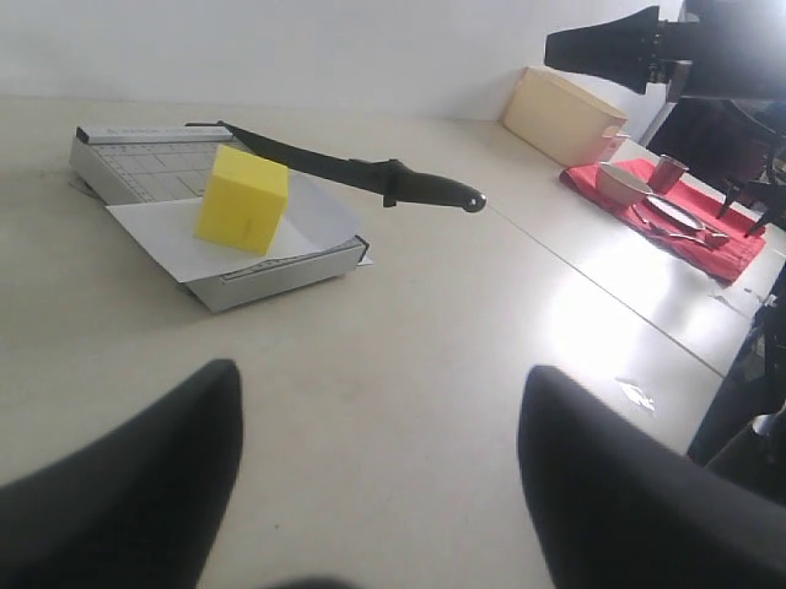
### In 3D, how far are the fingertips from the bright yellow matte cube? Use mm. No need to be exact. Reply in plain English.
approx 372 millimetres

